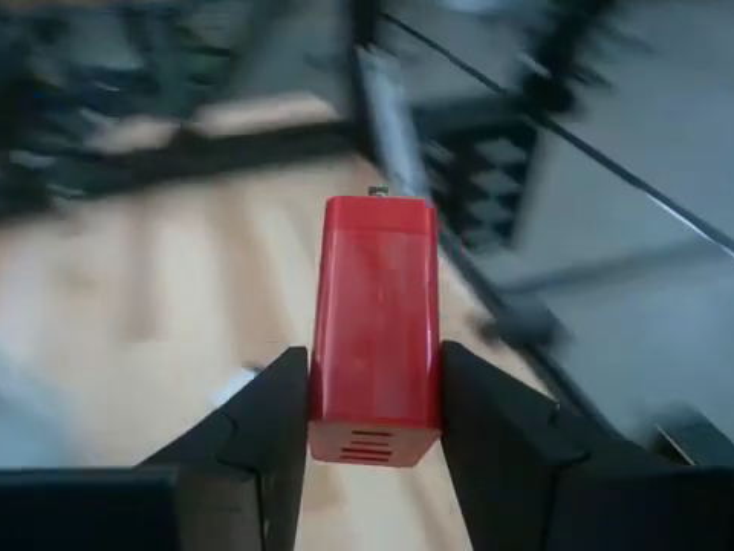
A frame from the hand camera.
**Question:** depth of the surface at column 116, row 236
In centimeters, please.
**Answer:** approximately 44.1 cm

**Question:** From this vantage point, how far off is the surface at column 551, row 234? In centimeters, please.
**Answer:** approximately 196.7 cm

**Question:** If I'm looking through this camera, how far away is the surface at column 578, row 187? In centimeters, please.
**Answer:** approximately 224.4 cm

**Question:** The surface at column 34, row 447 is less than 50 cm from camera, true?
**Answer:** yes

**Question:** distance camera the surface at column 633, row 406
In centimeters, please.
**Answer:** approximately 135.6 cm

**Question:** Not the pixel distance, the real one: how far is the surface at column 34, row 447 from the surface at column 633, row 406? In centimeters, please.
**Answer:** approximately 142.9 cm

